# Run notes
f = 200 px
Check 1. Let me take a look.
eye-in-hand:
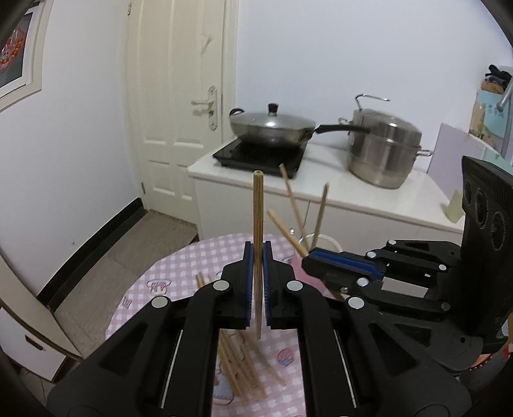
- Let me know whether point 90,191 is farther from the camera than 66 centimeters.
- Yes.
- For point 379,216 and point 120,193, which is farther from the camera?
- Point 120,193.
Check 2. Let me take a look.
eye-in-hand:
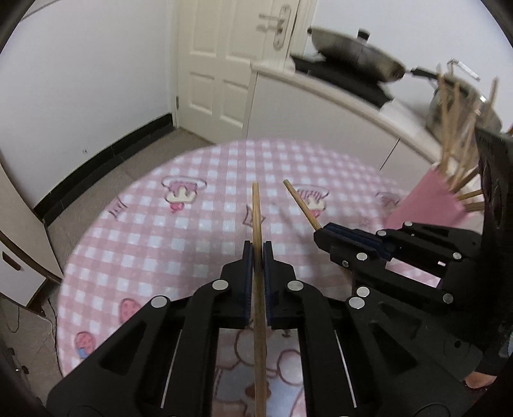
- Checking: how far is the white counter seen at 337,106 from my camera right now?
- Approximately 38.8 centimeters.
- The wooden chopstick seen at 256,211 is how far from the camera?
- Approximately 14.9 centimeters.
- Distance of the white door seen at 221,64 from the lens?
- Approximately 97.9 centimeters.
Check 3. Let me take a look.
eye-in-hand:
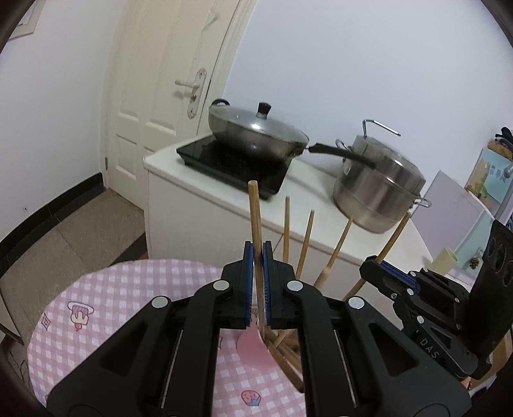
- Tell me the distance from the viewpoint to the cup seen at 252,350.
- Approximately 19.3 centimeters.
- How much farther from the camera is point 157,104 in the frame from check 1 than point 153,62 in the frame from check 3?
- 29.3 centimeters.
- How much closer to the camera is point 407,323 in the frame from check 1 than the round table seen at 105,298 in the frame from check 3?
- 15.6 centimeters.
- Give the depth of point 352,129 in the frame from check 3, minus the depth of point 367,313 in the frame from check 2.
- 66.6 centimeters.
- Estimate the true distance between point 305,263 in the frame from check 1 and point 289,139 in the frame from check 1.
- Approximately 53.4 centimeters.
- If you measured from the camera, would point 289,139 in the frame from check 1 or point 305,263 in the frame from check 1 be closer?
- Point 305,263 in the frame from check 1.
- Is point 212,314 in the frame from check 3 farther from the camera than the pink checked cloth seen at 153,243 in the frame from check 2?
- No.
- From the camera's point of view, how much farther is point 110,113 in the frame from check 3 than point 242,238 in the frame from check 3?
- Approximately 54.0 centimeters.
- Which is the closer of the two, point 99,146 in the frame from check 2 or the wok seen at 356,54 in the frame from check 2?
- The wok seen at 356,54 in the frame from check 2.
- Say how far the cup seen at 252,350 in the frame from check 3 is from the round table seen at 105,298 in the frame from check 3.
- Approximately 24.0 centimeters.
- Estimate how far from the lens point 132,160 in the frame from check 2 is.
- Approximately 120.1 centimeters.
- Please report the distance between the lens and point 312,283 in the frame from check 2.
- Approximately 16.9 centimeters.
